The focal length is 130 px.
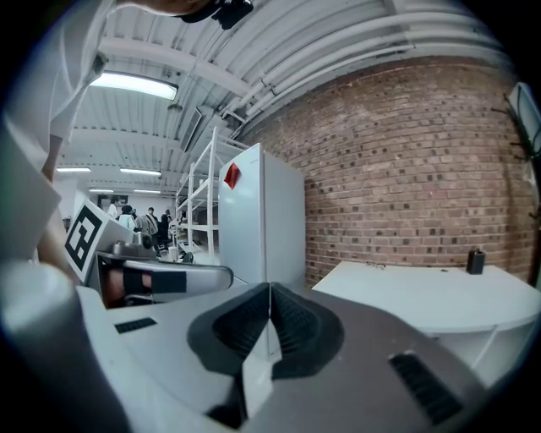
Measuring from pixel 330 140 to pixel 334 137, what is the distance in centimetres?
4.3

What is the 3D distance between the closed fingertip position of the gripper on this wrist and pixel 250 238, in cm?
62.7

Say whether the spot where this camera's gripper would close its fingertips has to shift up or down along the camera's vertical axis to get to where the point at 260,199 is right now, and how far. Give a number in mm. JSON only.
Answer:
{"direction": "up", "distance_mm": 147}

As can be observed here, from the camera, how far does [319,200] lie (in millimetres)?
1063

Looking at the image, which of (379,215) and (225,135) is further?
(225,135)

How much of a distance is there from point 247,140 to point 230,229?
1615mm

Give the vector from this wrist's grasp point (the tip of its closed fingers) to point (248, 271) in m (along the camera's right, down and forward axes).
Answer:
(-0.126, 0.276, 0.623)

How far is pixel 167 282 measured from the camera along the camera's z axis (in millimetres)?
88

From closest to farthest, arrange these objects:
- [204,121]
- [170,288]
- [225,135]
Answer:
[170,288], [204,121], [225,135]

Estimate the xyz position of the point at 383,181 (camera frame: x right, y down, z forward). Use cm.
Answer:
(79.5, -25.0, 71.5)

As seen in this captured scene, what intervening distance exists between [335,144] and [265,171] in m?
0.726

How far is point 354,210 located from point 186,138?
273.4 cm

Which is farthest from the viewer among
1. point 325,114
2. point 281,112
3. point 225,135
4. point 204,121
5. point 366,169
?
point 225,135

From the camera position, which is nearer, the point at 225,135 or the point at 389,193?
the point at 389,193

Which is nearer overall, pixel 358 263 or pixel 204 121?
pixel 358 263

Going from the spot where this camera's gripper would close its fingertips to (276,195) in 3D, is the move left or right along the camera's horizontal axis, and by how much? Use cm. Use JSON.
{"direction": "right", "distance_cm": 4.4}

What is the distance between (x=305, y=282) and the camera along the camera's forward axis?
111.4 centimetres

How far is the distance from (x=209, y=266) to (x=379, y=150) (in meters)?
1.182

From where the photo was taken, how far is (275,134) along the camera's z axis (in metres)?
1.414

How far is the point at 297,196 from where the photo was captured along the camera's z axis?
3.282ft

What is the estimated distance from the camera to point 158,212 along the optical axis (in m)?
4.472

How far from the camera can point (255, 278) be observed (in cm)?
69.3

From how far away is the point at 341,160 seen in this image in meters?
0.919

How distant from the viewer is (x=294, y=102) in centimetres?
122.4

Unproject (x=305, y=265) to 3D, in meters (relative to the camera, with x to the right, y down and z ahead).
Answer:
(0.323, 0.462, 1.128)

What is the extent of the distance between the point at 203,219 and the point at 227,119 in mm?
2417

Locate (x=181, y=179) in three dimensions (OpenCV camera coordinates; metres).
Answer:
(-2.061, -0.849, 2.523)
